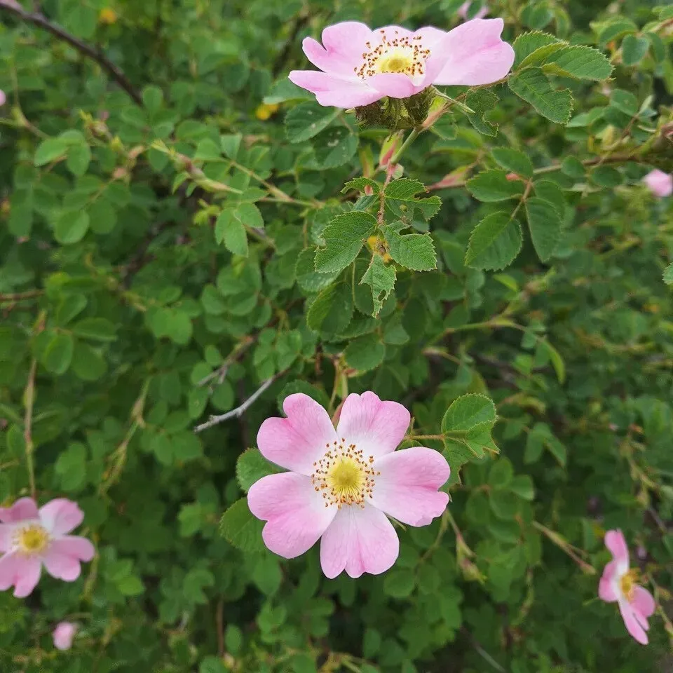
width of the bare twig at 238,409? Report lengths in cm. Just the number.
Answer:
0.2
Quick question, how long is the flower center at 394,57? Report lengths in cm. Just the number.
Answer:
1.7
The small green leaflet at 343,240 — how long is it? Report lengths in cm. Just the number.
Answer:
1.5
